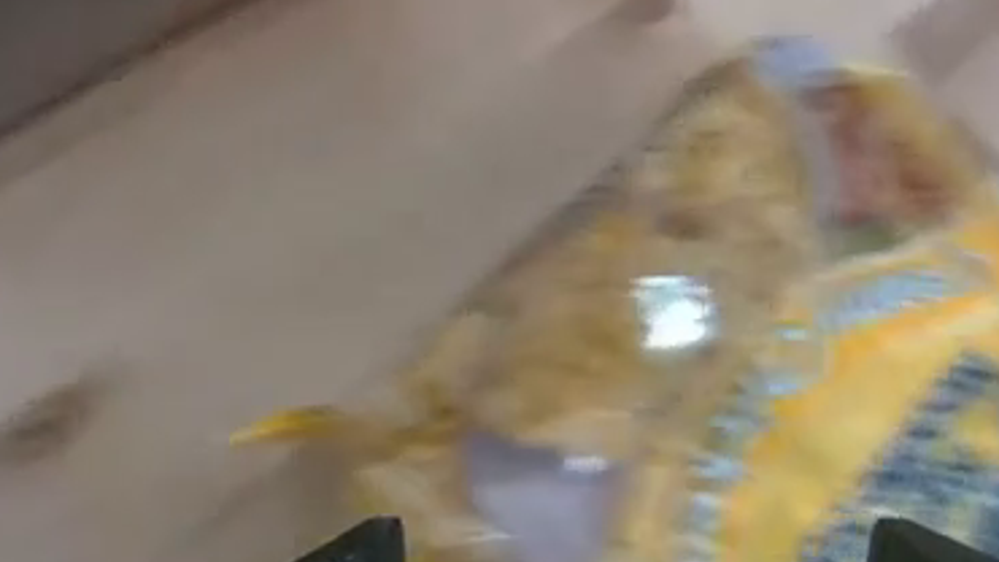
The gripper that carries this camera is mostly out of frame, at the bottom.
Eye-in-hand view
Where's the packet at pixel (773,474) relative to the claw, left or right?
right

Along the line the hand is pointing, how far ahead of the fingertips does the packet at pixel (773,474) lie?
0.025 m

